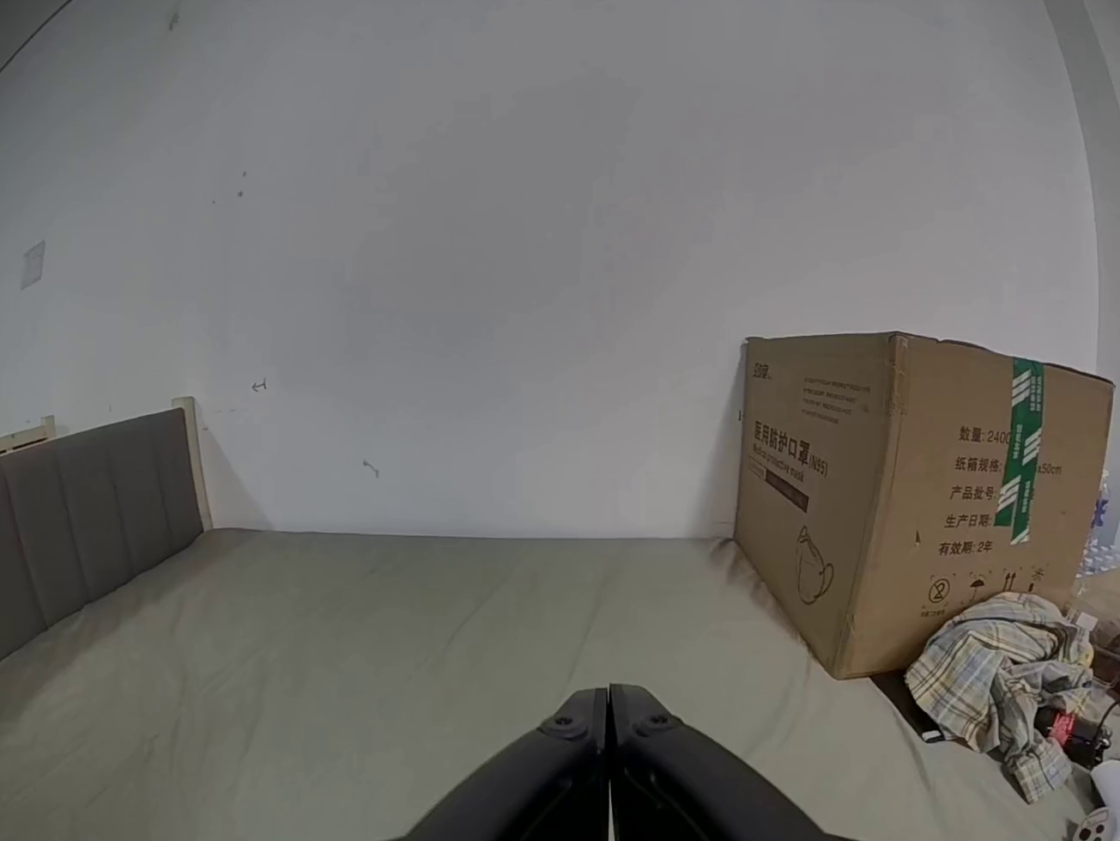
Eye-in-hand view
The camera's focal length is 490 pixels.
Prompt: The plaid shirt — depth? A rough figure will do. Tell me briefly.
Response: The depth is 49 cm.

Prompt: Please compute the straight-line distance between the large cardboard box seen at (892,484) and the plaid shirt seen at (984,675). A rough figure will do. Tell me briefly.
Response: Just about 29 cm.

